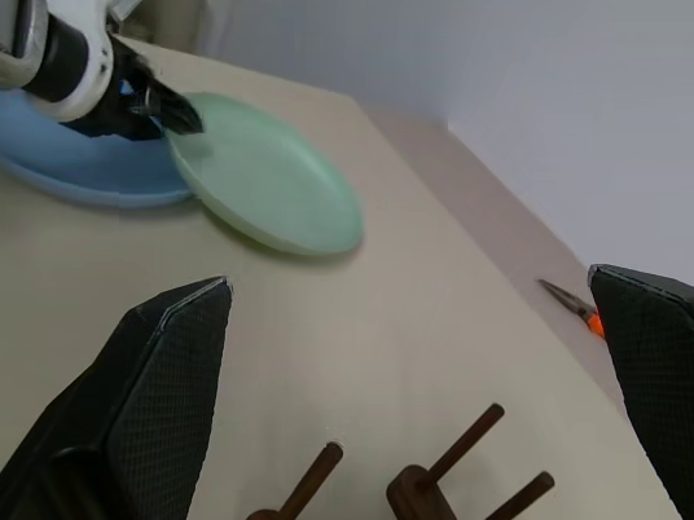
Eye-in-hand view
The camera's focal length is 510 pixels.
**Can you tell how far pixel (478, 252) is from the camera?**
57.6 cm

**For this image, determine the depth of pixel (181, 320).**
7.8 cm

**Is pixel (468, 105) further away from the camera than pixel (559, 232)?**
Yes

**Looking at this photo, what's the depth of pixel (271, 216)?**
44.8 cm

